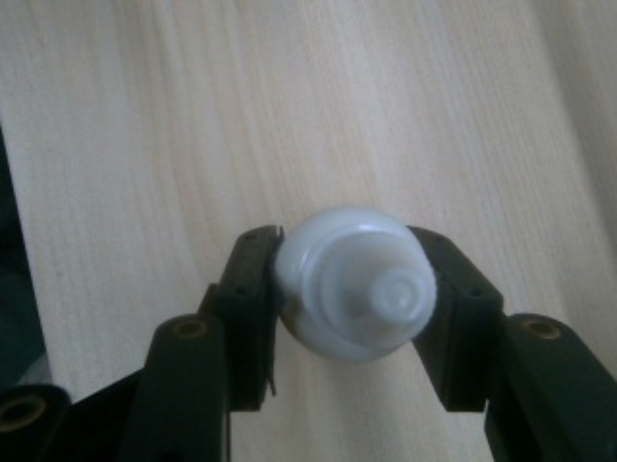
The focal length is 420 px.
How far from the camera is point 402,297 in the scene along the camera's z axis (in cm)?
7.0

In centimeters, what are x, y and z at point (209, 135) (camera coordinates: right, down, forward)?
(-3.1, -3.0, 13.2)

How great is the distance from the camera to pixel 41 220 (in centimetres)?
12.7

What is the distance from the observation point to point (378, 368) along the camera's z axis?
129 millimetres

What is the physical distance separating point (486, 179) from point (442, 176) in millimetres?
14

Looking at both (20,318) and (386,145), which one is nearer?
(386,145)

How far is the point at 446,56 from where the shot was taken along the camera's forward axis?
0.137 metres

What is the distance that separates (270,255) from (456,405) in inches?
1.88

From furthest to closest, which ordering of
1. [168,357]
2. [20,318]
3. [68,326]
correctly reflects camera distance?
1. [20,318]
2. [68,326]
3. [168,357]

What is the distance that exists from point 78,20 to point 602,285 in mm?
188

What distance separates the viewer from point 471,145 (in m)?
0.135

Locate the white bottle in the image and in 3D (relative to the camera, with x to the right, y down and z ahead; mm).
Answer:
(351, 293), at (8, 11, 74)

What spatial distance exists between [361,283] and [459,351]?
0.86 inches

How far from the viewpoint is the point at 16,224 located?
0.570 ft

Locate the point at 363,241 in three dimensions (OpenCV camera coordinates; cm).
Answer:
(1.0, 0.2, 7.7)

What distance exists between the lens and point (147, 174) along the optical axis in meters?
0.130

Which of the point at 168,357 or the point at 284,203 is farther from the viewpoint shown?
the point at 284,203

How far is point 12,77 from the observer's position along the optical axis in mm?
130
